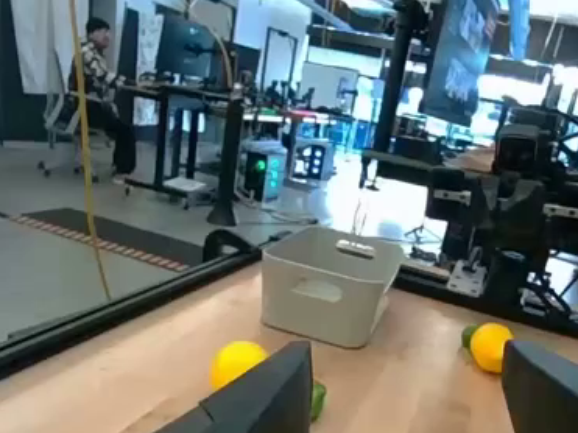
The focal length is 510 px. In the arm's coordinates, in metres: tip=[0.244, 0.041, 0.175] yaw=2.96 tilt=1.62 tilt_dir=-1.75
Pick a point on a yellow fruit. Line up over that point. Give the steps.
Yellow fruit: at (239, 357)
Going straight down, the gripper lands: below the picture
Gap right in the picture ≈ -0.083 m
Gap up in the picture ≈ 0.264 m
Picture right, in the arm's axes = (cos(yaw), sin(yaw)) = (cos(2.96), sin(2.96)) = (-0.984, 0.181)
Picture up, in the arm's axes = (-sin(yaw), cos(yaw)) = (-0.181, -0.984)
Move = gap right · picture right + gap up · picture up = -0.083 · (-0.984, 0.181) + 0.264 · (-0.181, -0.984) = (0.034, -0.275) m
New position = tip + move = (0.244, 0.041) + (0.034, -0.275) = (0.278, -0.234) m
Distance to move = √(0.034² + (-0.275)²) = 0.277 m
Lined up before the move (within 0.02 m)? 0.277 ≥ 0.02, so no
